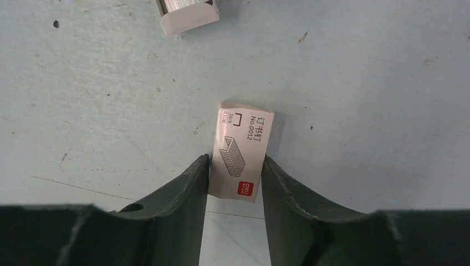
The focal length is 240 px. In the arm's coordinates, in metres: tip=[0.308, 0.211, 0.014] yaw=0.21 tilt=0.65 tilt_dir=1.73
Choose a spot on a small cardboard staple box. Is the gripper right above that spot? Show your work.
Small cardboard staple box: at (244, 121)
Where the gripper would land: (234, 160)
Error right in the picture: about 0.005 m
Error up in the picture: about 0.028 m
Picture right, in the arm's axes = (cos(yaw), sin(yaw)) = (cos(0.21), sin(0.21)) = (0.978, 0.208)
Picture up, in the arm's axes = (-sin(yaw), cos(yaw)) = (-0.208, 0.978)
Move = error right * picture right + error up * picture up = 0.005 * (0.978, 0.208) + 0.028 * (-0.208, 0.978) = (-0.001, 0.028) m
New position = tip + move = (0.308, 0.211) + (-0.001, 0.028) = (0.307, 0.239) m
Distance to move = sqrt((-0.001)^2 + 0.028^2) = 0.028 m
Lined up (within 0.02 m)? 0.028 >= 0.02, so no
